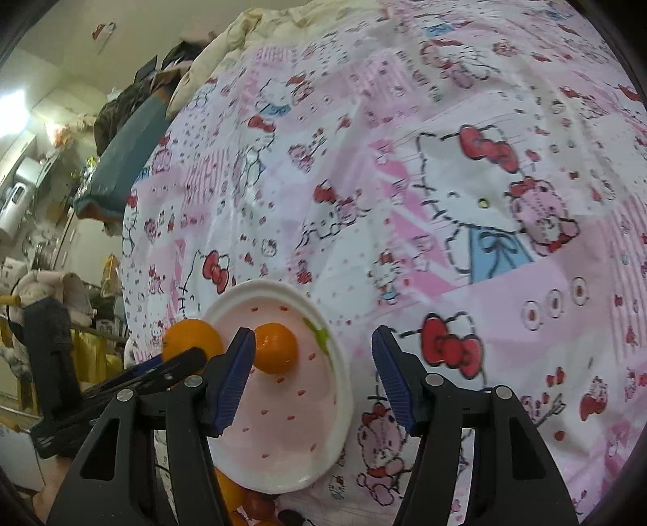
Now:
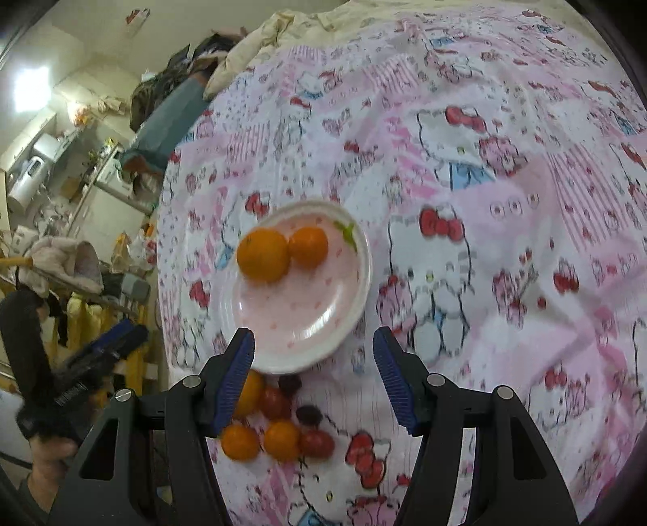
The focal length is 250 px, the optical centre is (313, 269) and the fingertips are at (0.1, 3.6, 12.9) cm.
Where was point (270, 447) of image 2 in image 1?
out of view
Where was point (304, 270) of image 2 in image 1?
[272, 373]
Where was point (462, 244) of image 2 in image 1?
[477, 377]
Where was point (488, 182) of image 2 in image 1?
[523, 264]
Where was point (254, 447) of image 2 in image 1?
out of view
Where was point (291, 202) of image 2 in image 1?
[249, 278]
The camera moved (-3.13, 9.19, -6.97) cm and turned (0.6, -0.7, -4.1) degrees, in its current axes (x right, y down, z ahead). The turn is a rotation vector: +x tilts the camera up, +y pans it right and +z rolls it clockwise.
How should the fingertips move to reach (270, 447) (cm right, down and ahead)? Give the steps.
Same point in image 1: out of view, so can't triangulate
Depth by eye ~ 18.9 cm
Right of the camera ~ -4.0 cm
Down from the camera ~ 16.7 cm
Offset = (right, down, depth) - fingertips = (-4.0, 16.7, 18.9) - (0.1, 3.6, 12.9) = (-4.1, 13.1, 6.0) cm
Between the fingers? no
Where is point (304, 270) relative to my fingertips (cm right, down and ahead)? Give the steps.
Same point in image 1: (272, 373)
Lens distortion: small
Corrected for the turn = (272, 373) rotated by (-0.6, 0.7, 4.1) degrees = (268, 373)
Disparity in y = 373 - 270 = 103 px
Pixels from centre = 373 - 269 = 104 px
Depth = (focal length * move down - pixels from centre * move ahead) / disparity = (250 * 9.19 - 104 * (-6.97)) / 103 = (2297.5 - (-724.88)) / 103 = 3022.38 / 103 = 29.3 cm
Right of the camera = (x - centre x) * depth / focal length = (304 - 313) * 29.3 / 250 = -1.1 cm
Down from the camera = (y - centre y) * depth / focal length = (270 - 269) * 29.3 / 250 = 0.1 cm
Offset = (right, down, depth) - fingertips = (-1.1, 0.1, 29.3) - (0.1, 3.6, 12.9) = (-1.2, -3.5, 16.4) cm
Between the fingers? no
